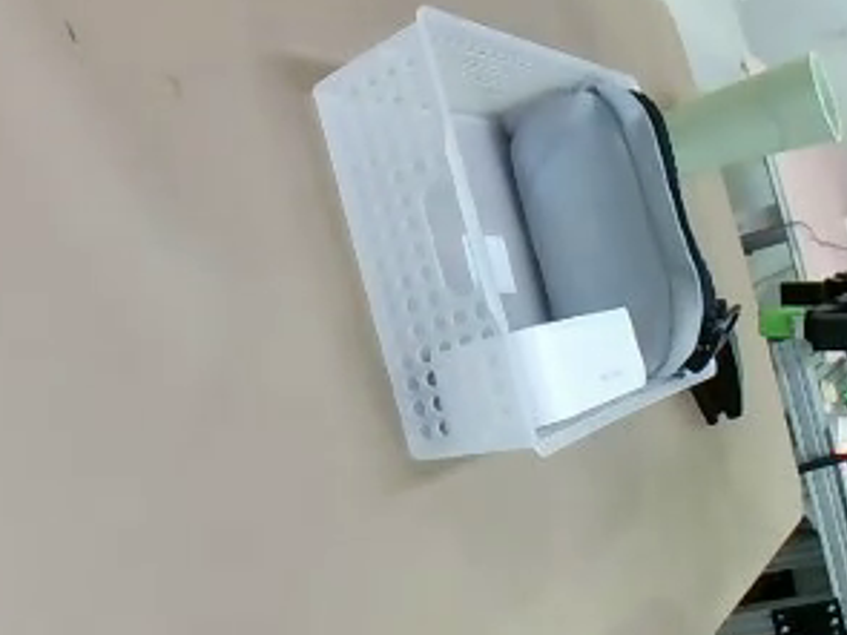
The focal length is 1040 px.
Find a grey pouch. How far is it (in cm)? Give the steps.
Position in the image: (592, 156)
Endpoints: (562, 93), (665, 374)
Apparent span = √((665 − 562)² + (374 − 93)²) = 299 px
Physical span ≈ 18.6 cm
Distance = focal length × physical span ÷ apparent span = 1040 × 18.6 ÷ 299 = 64.7 cm
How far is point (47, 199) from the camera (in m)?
0.34
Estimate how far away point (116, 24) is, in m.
0.38
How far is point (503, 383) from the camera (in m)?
0.47
